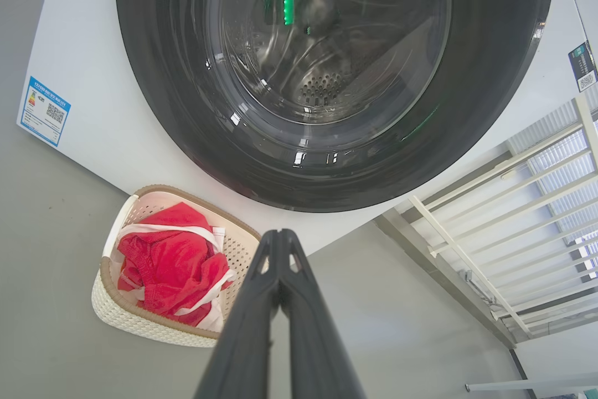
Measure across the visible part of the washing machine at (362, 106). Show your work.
Real span ≈ 47.9 cm
Opposite edges: (149, 106), (505, 106)
Span in pixels = 505 - 149 = 356 px
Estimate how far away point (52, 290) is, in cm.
37.7
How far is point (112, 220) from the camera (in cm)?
48.8
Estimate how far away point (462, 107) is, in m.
0.351
